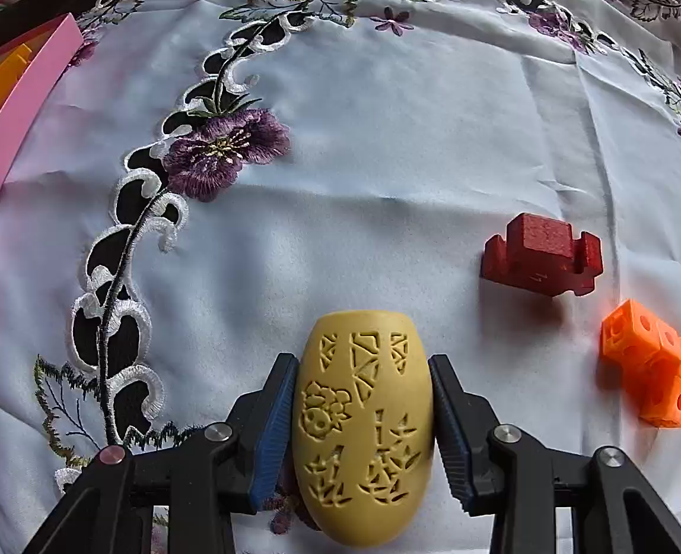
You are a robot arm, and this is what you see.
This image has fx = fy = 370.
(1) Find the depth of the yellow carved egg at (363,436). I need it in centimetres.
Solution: 9.0
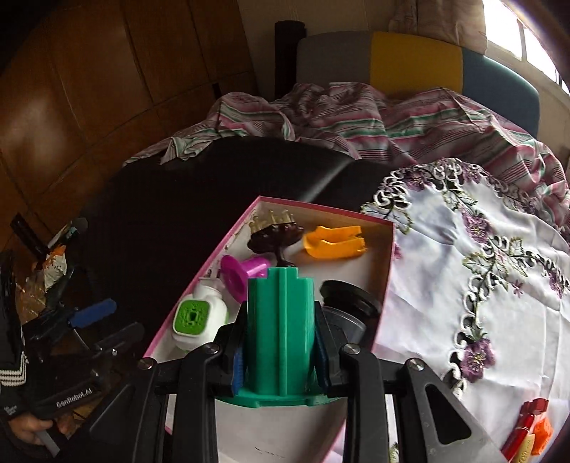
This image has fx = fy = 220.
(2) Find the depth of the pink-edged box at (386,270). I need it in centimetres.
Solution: 20.3
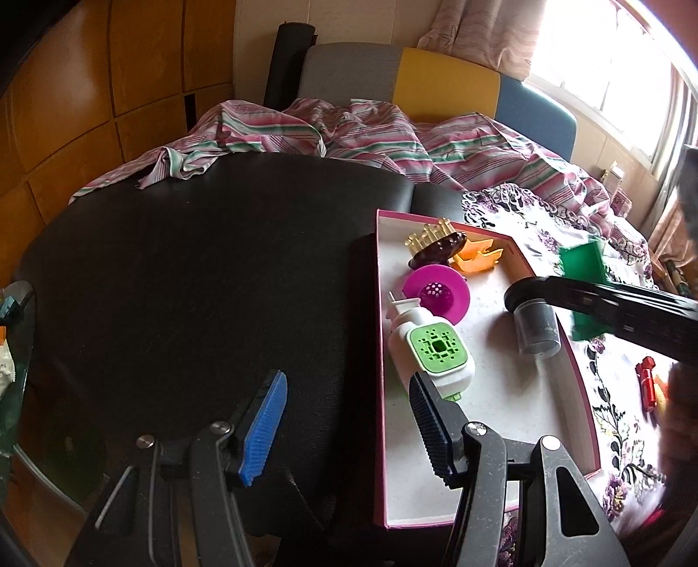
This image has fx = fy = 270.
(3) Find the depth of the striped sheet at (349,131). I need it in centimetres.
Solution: 59.9
